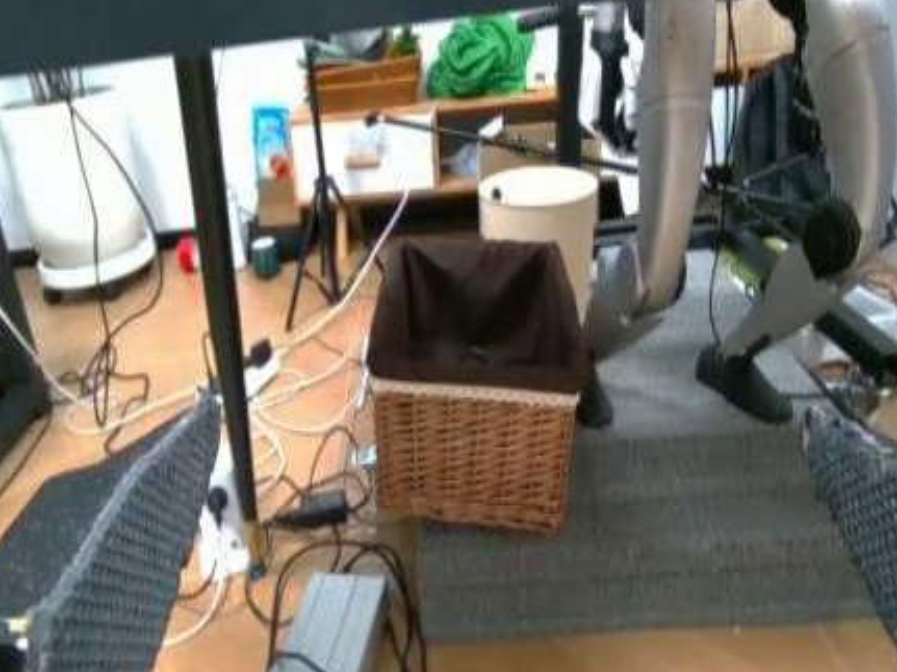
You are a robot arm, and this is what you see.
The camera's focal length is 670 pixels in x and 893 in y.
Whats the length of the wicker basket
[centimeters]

28.8 centimetres.

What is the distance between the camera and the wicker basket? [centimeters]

100.8 centimetres.

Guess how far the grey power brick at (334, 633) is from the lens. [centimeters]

102.6 centimetres.

